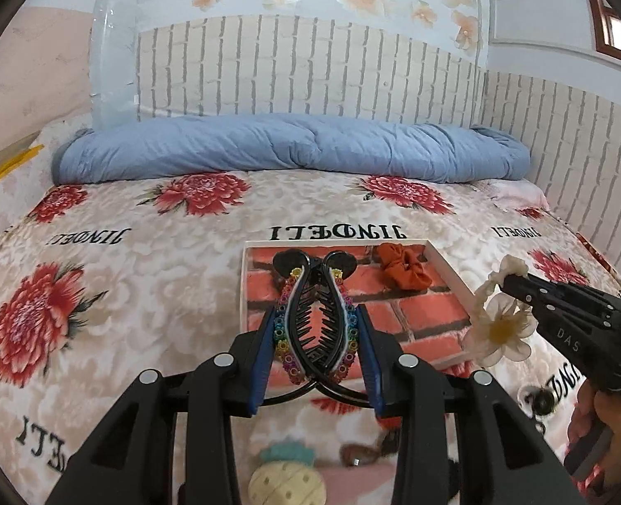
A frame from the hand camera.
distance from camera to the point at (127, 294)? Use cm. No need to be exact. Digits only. 30
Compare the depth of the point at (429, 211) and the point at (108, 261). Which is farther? point at (429, 211)
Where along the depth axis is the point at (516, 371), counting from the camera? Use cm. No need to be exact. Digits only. 25
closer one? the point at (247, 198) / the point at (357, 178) point at (247, 198)
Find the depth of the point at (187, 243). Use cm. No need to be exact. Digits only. 42
